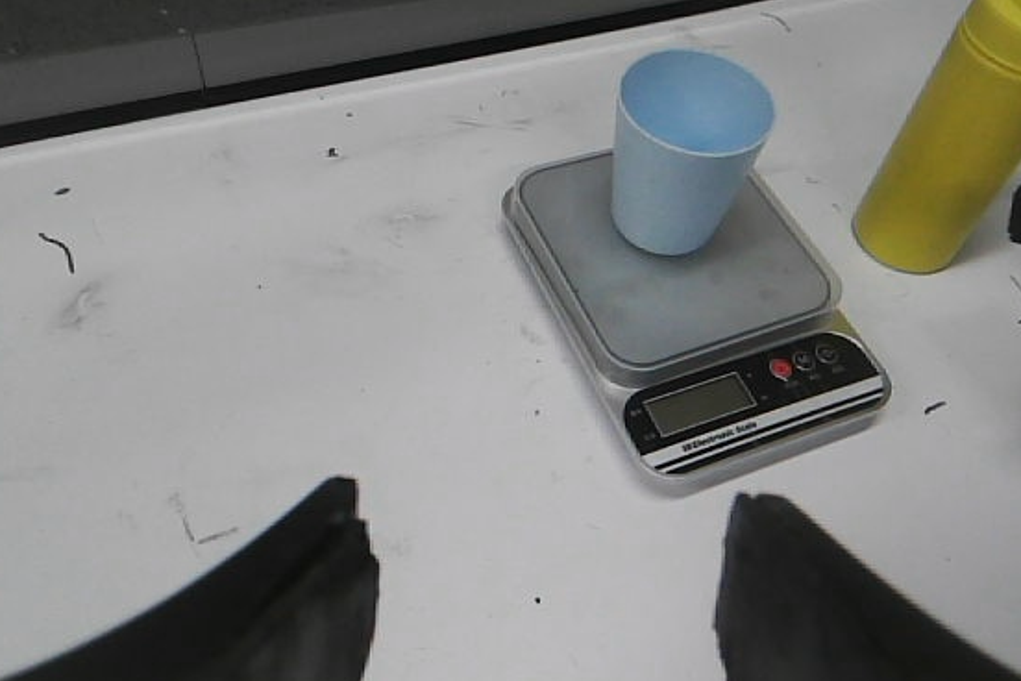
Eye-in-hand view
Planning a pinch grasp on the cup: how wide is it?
6.7 cm
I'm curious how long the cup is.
9.9 cm
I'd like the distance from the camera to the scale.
45.6 cm
